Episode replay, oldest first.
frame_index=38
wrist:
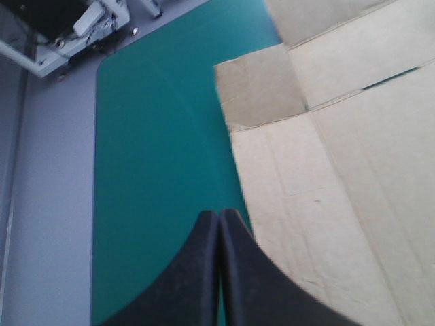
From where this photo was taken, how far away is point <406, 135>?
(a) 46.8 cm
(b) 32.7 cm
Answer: (b) 32.7 cm
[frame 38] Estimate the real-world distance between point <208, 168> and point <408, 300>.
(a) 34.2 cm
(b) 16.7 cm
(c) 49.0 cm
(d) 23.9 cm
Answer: (d) 23.9 cm
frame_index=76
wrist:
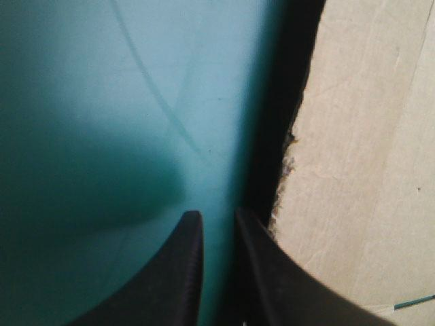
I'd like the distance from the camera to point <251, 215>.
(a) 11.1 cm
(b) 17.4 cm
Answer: (a) 11.1 cm
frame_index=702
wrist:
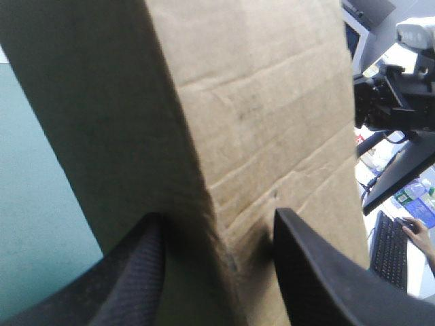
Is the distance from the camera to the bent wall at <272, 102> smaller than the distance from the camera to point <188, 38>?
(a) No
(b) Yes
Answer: (a) No
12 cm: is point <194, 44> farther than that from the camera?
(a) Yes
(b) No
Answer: (b) No
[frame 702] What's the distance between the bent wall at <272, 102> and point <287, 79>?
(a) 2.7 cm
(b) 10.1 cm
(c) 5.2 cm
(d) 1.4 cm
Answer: (d) 1.4 cm
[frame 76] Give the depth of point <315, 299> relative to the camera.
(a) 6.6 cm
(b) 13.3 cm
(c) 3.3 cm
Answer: (a) 6.6 cm
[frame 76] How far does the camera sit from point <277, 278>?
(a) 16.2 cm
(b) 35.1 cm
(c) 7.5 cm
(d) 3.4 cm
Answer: (c) 7.5 cm
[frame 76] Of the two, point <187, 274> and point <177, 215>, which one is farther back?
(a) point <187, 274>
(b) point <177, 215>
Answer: (b) point <177, 215>
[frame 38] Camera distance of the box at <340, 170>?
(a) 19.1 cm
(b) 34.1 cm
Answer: (b) 34.1 cm
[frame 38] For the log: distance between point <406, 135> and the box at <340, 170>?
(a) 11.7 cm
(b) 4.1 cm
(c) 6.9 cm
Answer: (c) 6.9 cm
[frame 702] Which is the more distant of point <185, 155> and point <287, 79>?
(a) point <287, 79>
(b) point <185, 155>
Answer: (a) point <287, 79>
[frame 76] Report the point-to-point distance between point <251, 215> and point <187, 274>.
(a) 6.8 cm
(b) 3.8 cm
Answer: (b) 3.8 cm
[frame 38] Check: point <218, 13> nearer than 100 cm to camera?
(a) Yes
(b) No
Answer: (a) Yes
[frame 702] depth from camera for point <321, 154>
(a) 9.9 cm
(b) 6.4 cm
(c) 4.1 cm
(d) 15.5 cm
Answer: (d) 15.5 cm
